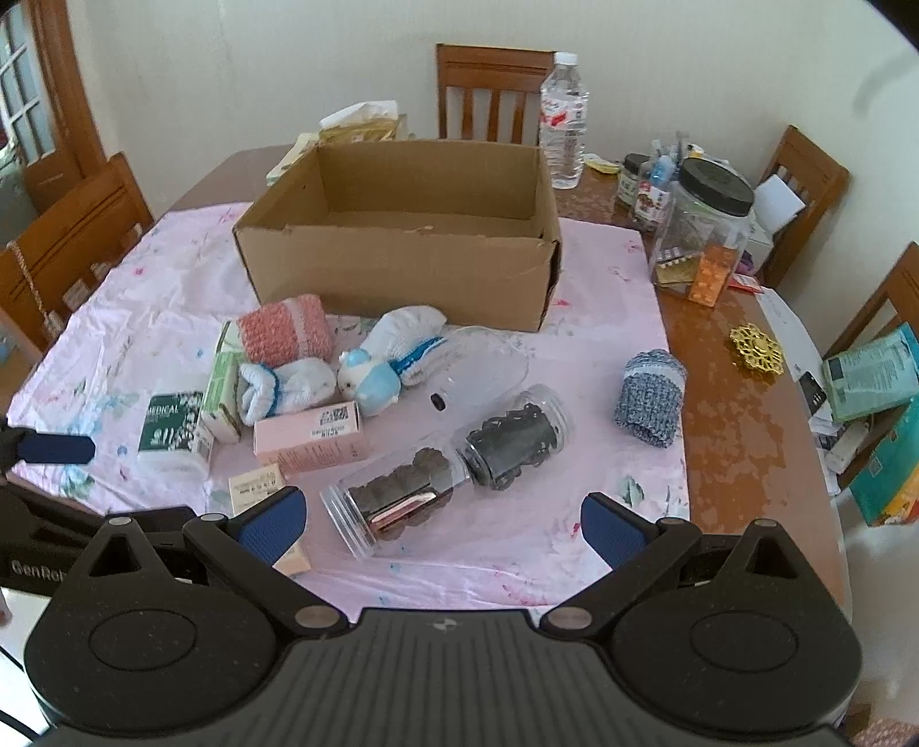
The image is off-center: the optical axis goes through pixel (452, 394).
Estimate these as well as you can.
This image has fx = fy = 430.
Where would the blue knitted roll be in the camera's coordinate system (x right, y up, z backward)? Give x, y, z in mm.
158, -9, -304

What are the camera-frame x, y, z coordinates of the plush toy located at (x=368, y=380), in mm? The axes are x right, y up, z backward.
-56, 11, -312

